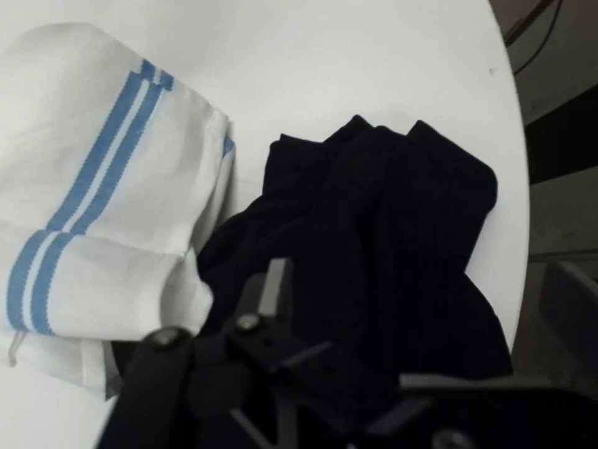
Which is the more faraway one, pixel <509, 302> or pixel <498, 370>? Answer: pixel <509, 302>
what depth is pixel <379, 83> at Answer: approx. 0.381m
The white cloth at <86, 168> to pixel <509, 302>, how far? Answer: approx. 0.323m
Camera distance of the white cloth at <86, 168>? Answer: approx. 0.298m
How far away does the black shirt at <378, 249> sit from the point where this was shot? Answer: approx. 0.308m
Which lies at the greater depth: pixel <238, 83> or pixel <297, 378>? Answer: pixel <238, 83>
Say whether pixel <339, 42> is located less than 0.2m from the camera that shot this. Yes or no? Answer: no
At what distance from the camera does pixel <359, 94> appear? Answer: approx. 0.380m
